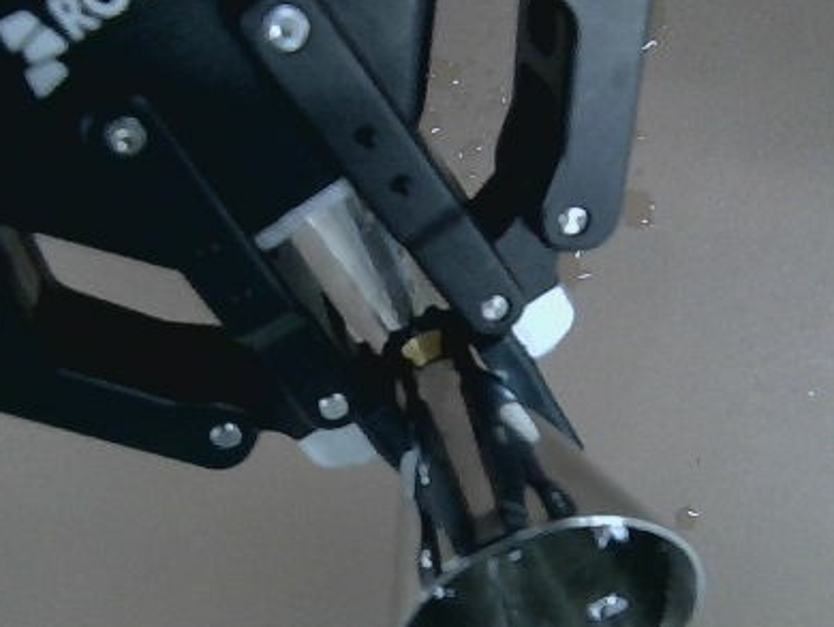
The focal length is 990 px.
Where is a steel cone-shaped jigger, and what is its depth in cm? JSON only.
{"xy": [539, 580], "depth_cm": 15.3}
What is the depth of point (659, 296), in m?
0.401
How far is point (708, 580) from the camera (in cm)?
46.2
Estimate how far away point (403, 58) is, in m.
0.138
